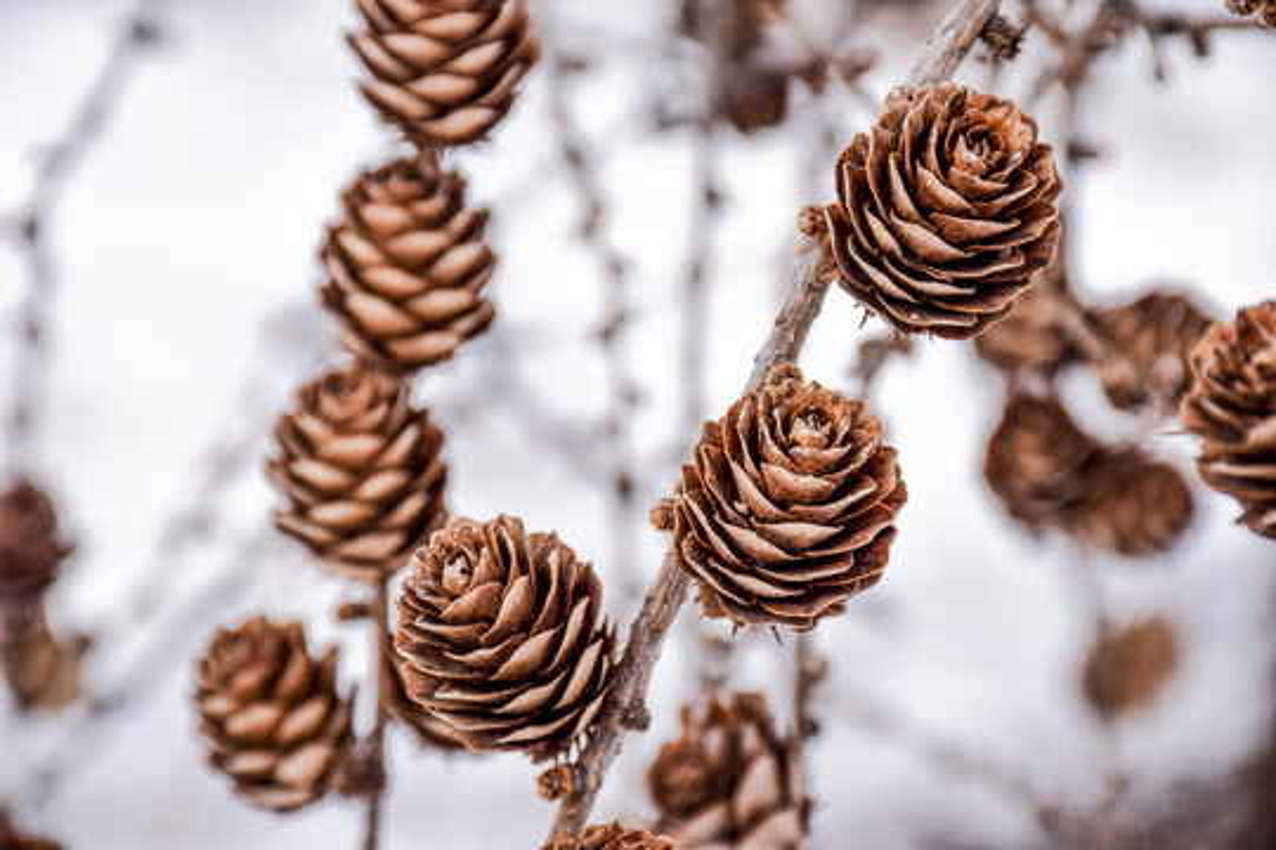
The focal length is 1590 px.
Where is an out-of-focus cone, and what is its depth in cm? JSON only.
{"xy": [1239, 412], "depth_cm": 17.6}
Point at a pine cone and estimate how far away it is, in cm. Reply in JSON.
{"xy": [788, 506], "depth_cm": 16.4}
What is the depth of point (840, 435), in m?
0.163
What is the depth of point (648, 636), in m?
0.172
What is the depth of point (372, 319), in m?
0.185
